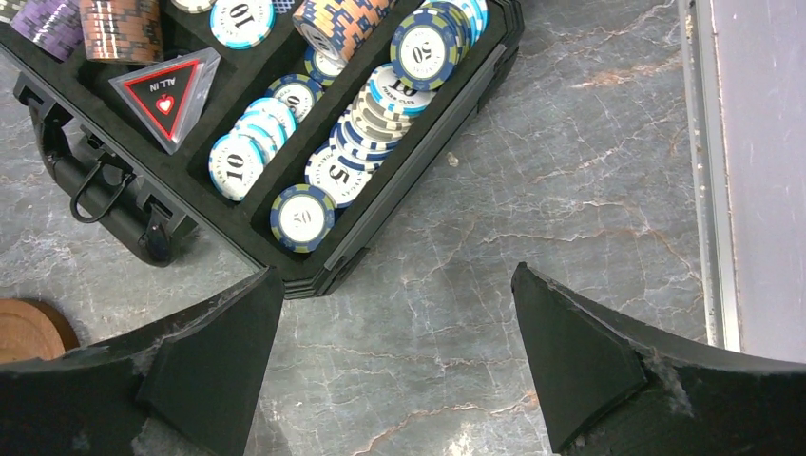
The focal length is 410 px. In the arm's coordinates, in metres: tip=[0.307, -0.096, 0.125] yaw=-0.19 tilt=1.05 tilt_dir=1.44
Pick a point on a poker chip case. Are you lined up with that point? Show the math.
Poker chip case: pixel (149, 208)
Where the gripper would land if lowered vertically: (418, 284)
Offset right in the image: about -0.161 m
Offset up in the image: about 0.045 m
Image right, in the arm's axes = (cos(yaw), sin(yaw)) = (cos(-0.19), sin(-0.19)) = (0.982, -0.189)
Image up, in the arm's axes = (-sin(yaw), cos(yaw)) = (0.189, 0.982)
Move = offset right * image right + offset up * image up = -0.161 * (0.982, -0.189) + 0.045 * (0.189, 0.982) = (-0.150, 0.075) m
Target = tip + move = (0.307, -0.096) + (-0.150, 0.075) = (0.157, -0.021) m
Length of the move = sqrt((-0.150)^2 + 0.075^2) = 0.168 m
Lined up (within 0.02 m)? 0.168 >= 0.02, so no
